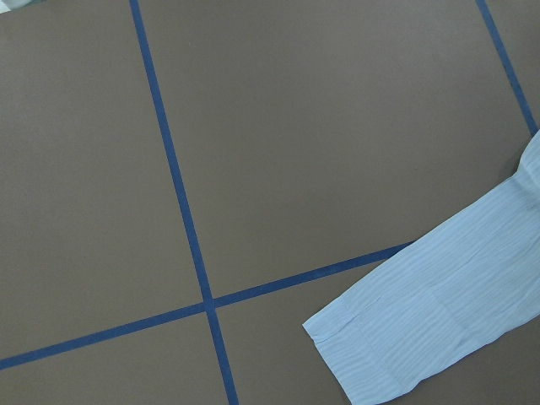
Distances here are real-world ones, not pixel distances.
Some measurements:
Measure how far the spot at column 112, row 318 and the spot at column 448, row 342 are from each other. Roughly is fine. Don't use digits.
fourteen inches
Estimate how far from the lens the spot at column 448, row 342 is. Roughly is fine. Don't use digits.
sixteen inches
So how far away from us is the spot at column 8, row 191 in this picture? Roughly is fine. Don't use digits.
seventeen inches
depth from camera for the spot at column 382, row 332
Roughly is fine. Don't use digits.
sixteen inches
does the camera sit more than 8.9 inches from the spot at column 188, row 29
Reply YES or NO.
YES
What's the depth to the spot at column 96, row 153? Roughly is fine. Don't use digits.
seventeen inches
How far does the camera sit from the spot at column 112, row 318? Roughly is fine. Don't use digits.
sixteen inches
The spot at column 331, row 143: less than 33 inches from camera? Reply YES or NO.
YES
